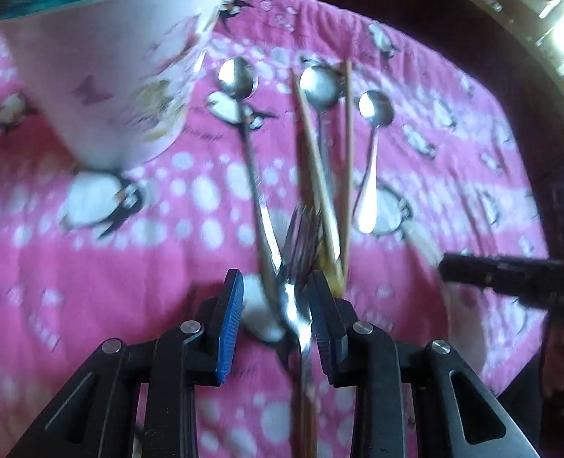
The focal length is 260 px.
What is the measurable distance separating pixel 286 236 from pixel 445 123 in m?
0.29

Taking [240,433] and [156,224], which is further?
[156,224]

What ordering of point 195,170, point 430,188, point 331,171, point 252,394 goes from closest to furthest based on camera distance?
point 252,394
point 195,170
point 331,171
point 430,188

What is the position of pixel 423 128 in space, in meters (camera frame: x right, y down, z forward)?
(0.164, -0.113, 0.259)

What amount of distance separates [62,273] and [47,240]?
0.02 meters

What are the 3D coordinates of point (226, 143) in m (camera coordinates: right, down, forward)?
(-0.036, -0.055, 0.164)

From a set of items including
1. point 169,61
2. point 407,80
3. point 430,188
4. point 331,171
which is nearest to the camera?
point 169,61

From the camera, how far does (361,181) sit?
189 millimetres

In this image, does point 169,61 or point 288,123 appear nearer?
point 169,61

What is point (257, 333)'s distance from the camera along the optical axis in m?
0.12

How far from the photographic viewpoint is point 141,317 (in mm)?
109

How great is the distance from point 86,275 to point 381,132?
0.25 m

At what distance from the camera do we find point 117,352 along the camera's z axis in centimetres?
6.6

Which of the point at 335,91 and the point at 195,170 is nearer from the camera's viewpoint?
the point at 195,170

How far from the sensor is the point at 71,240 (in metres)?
0.11

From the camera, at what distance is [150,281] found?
0.384 feet

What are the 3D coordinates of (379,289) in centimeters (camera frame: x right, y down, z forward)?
(6.2, 3.9, 15.7)

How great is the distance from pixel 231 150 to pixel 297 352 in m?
0.13

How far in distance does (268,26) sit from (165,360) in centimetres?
27.6

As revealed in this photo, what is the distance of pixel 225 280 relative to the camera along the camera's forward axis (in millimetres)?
112

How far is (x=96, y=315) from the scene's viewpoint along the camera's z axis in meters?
0.10

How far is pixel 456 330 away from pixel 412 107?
0.822 feet

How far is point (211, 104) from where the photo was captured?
0.565 ft
